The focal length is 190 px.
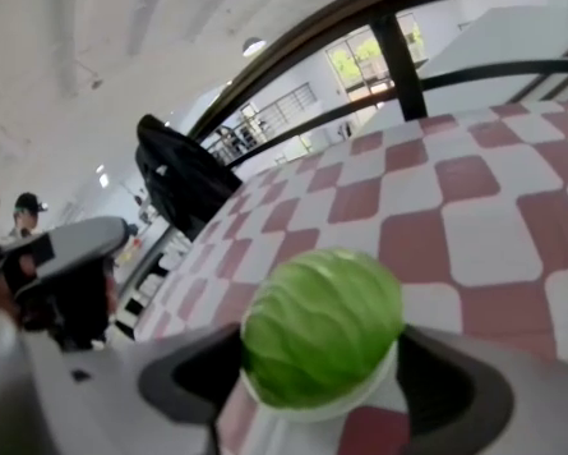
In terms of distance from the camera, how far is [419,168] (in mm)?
206

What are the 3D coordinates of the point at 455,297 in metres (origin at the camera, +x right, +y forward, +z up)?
(0.118, 0.098, -0.049)

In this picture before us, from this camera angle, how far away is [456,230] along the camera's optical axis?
0.126 metres

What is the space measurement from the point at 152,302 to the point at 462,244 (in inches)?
24.70

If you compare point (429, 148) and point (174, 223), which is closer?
point (429, 148)

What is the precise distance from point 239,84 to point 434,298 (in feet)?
2.202

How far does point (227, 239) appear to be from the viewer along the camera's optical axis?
40.4 centimetres

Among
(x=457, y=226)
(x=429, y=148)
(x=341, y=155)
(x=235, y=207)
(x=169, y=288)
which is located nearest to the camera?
(x=457, y=226)

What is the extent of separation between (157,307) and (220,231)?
0.239m

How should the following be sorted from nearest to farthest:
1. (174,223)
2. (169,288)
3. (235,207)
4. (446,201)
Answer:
(446,201)
(169,288)
(235,207)
(174,223)

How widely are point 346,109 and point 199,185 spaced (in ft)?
1.616

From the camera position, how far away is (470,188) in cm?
13.9

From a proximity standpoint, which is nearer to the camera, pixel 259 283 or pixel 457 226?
pixel 457 226

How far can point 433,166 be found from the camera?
0.192 meters

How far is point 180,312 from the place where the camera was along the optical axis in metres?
0.319

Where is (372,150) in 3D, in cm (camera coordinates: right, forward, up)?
(15.4, 30.8, 14.1)

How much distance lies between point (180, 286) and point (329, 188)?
1.222ft

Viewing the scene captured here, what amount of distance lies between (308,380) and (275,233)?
0.819ft

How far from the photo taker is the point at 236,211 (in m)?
0.493

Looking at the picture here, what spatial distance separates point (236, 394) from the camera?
14.9 cm

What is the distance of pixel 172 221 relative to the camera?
83.0 cm

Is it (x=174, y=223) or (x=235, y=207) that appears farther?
(x=174, y=223)

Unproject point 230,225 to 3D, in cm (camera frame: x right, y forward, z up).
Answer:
(-12.7, 45.1, 0.5)
